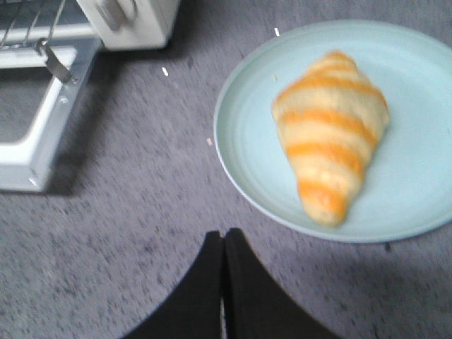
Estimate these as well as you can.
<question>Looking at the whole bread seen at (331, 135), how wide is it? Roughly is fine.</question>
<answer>3 inches</answer>
